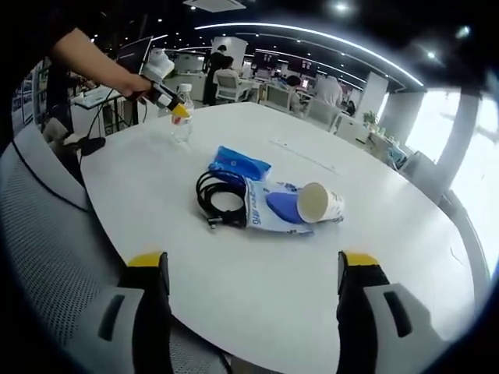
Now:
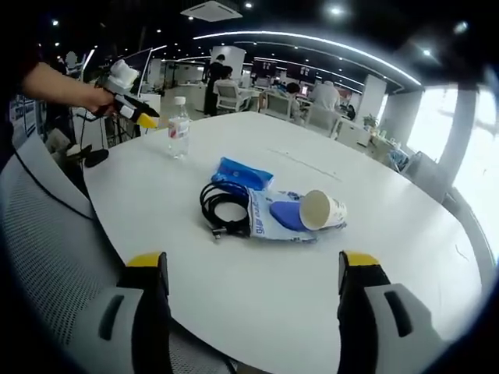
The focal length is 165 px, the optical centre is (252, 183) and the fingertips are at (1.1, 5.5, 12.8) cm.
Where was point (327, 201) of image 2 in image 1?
[326, 194]
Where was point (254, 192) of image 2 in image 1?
[251, 182]
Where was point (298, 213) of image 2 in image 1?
[295, 205]
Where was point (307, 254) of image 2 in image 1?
[304, 247]
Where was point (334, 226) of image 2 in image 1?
[332, 219]
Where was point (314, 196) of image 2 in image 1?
[312, 189]
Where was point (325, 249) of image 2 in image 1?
[322, 243]
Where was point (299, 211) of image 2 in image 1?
[297, 203]
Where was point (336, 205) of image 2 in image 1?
[334, 198]
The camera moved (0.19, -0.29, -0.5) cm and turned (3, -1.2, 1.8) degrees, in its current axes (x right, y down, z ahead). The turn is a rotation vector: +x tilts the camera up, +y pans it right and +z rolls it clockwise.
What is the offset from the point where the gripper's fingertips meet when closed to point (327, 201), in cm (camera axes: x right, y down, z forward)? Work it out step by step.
In image 1: (326, 194)
Lens distortion: small
Without the rotation = (326, 194) rotated by (-3, 1.2, -1.8) degrees = (331, 200)
Parallax in x = 331 - 327 = 4 px, too small to triangulate
Depth ≈ 25.6 cm
Right of the camera ≈ 12.7 cm
Down from the camera ≈ 3.0 cm
From the fingertips = (right, down, depth) - fingertips = (12.7, 3.0, 25.6) - (1.1, 5.5, 12.8) = (11.6, -2.5, 12.8) cm
Between the fingers? no
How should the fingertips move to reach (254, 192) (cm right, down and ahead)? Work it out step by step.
In image 1: (251, 182)
Lens distortion: small
Without the rotation = (251, 182) rotated by (-3, 1.2, -1.8) degrees = (255, 191)
Parallax in x = 255 - 254 = 1 px, too small to triangulate
Depth ≈ 31.9 cm
Right of the camera = (x - centre x) * depth / focal length = (254 - 252) * 31.9 / 165 = 0.4 cm
Down from the camera = (y - centre y) * depth / focal length = (192 - 183) * 31.9 / 165 = 1.7 cm
From the fingertips = (right, down, depth) - fingertips = (0.4, 1.7, 31.9) - (1.1, 5.5, 12.8) = (-0.7, -3.8, 19.1) cm
Between the fingers? no
